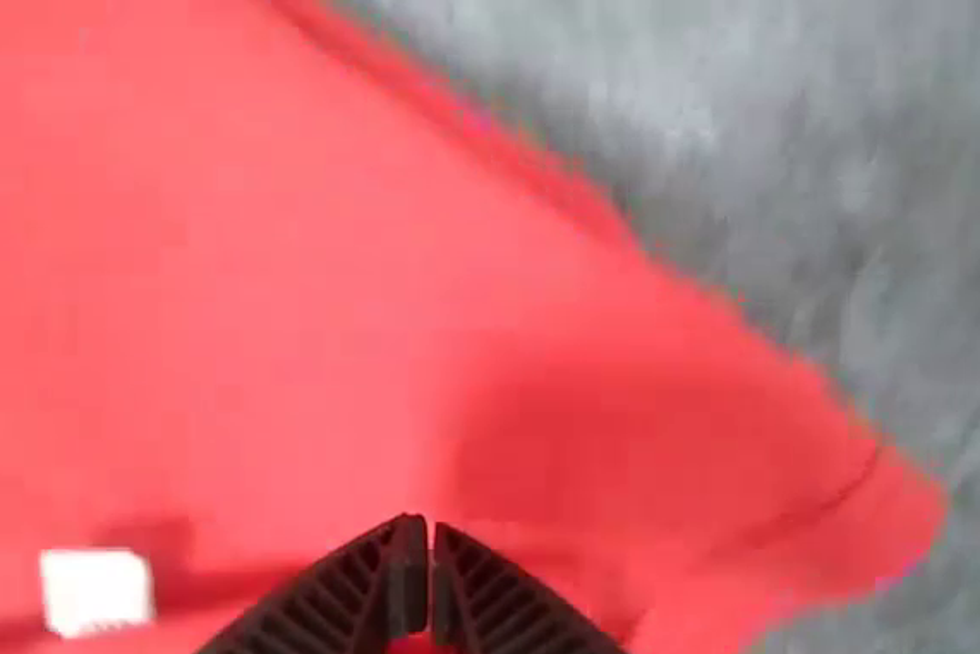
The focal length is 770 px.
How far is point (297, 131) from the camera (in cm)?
14.0
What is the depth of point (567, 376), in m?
0.154
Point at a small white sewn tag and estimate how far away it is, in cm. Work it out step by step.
Pixel: (95, 589)
Edge pixels: (41, 595), (151, 589)
Apparent span = √((151 − 41)² + (595 − 589)²) = 110 px
Real span ≈ 2.5 cm
Distance from the camera = focal length × real span ÷ apparent span = 770 × 2.5 ÷ 110 = 17.5 cm
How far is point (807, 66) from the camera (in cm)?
14.0
